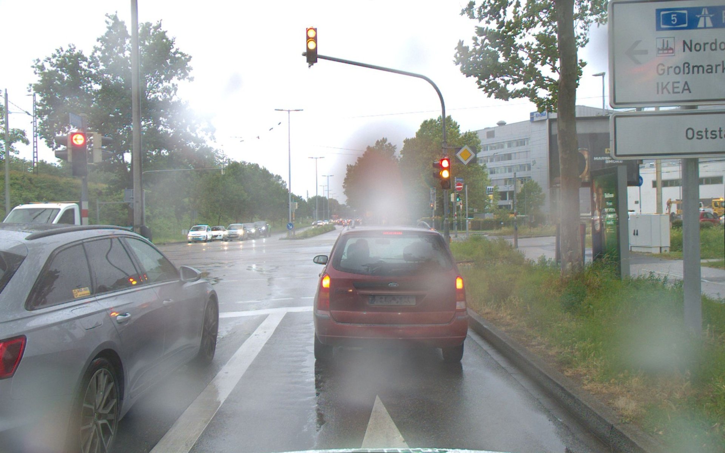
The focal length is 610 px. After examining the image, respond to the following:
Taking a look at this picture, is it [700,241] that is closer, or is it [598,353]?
[598,353]

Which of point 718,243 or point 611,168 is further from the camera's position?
point 718,243

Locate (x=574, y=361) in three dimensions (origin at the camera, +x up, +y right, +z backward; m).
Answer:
(-1.52, 2.38, -7.05)

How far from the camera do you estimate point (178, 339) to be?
16.6 ft

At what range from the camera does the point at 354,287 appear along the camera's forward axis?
6.12 metres

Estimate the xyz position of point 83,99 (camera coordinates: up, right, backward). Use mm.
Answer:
(11667, -28210, -60335)

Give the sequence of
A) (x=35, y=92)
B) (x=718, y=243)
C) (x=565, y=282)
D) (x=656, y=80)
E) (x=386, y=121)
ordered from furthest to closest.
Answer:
(x=35, y=92) → (x=718, y=243) → (x=386, y=121) → (x=565, y=282) → (x=656, y=80)

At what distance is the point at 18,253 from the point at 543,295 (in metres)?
8.33

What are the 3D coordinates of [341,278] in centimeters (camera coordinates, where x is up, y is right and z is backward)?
(-53, -28, -613)

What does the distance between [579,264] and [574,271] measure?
154 millimetres

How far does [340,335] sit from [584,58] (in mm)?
4040

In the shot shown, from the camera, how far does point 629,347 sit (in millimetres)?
6277

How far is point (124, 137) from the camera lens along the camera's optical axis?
58.5 m

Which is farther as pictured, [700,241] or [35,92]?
[35,92]

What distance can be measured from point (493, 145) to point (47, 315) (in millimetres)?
5400

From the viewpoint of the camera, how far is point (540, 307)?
8910 mm

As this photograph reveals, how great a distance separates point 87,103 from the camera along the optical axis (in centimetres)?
6120

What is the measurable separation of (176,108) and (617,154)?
199ft

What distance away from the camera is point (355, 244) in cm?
616

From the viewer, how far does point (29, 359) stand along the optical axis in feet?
9.78

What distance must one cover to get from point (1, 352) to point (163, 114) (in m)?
60.9

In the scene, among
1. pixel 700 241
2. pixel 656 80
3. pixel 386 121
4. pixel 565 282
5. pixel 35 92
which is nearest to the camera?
pixel 656 80

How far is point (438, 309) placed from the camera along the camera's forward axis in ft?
20.0
